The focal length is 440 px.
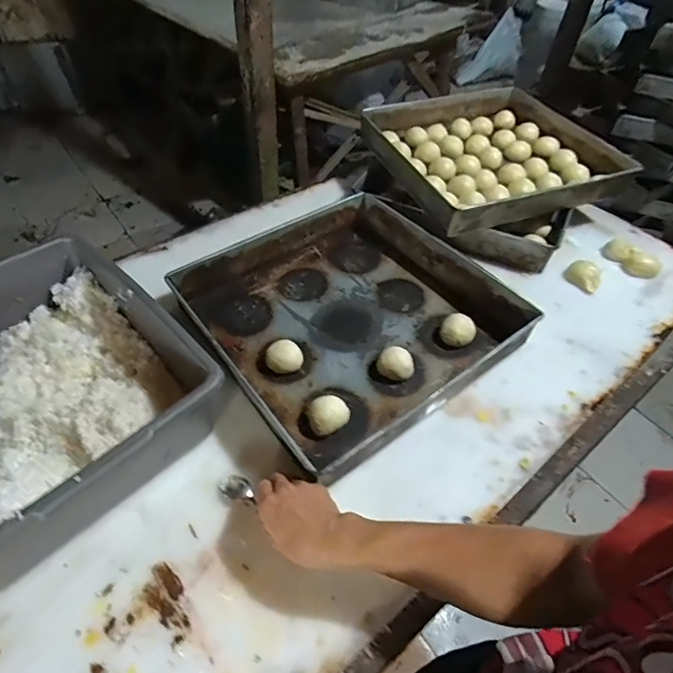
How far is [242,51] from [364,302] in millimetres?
1127

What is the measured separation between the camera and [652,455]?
5.117ft

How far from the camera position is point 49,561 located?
469mm

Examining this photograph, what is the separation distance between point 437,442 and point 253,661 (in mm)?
307

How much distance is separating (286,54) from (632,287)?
4.735ft

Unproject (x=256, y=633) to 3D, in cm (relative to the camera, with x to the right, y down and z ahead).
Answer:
(-7.8, 29.1, 43.2)

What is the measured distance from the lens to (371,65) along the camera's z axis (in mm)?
1729

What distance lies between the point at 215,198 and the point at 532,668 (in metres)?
2.28

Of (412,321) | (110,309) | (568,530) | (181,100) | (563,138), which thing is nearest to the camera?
(110,309)

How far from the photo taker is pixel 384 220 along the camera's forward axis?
0.81 m

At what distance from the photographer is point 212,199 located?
2.30m

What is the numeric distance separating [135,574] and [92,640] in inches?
2.47

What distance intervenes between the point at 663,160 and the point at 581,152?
92.0 centimetres

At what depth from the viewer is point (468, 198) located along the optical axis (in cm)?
80.5

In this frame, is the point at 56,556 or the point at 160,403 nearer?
the point at 56,556

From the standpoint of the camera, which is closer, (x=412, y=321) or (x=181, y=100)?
(x=412, y=321)

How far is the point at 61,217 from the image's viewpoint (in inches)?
86.68

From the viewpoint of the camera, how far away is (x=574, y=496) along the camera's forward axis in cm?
141.7

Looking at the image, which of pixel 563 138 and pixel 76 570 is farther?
pixel 563 138

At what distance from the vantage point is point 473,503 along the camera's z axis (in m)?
0.52

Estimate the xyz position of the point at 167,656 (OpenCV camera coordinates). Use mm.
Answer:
(-160, 303, 416)

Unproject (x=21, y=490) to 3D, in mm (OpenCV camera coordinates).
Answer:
(-344, 168, 480)

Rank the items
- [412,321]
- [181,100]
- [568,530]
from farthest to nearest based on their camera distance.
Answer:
[181,100] → [568,530] → [412,321]
